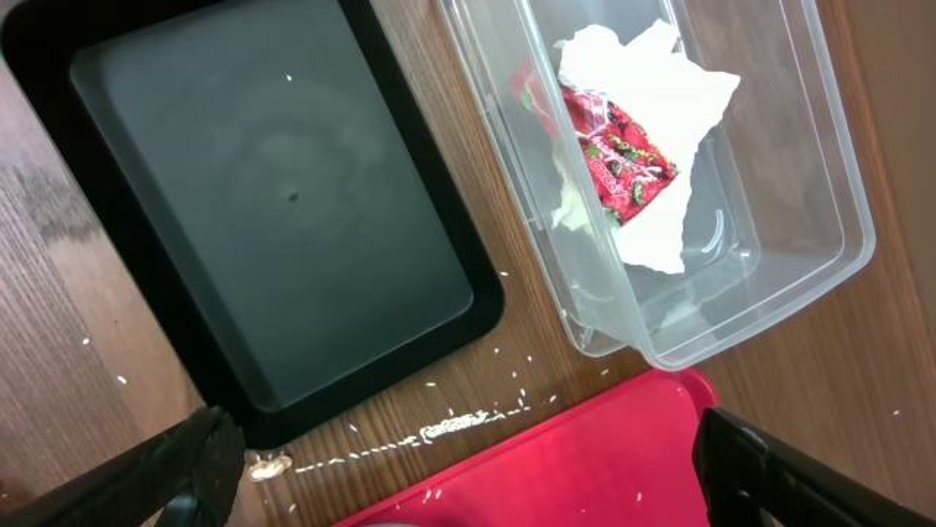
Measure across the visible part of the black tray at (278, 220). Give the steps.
Actual size: about 20.5 cm
Edges: (114, 245), (406, 85)
Apparent size = sqrt((406 - 114)^2 + (245 - 85)^2) = 333 px
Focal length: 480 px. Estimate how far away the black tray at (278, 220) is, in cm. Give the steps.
Distance = focal length * actual size / apparent size = 480 * 20.5 / 333 = 29.5 cm
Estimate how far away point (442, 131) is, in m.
0.336
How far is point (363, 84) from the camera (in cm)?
31.9
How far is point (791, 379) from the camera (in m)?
0.428
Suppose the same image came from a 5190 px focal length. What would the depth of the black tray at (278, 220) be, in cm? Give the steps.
Distance = focal length * actual size / apparent size = 5190 * 20.5 / 333 = 319.5 cm
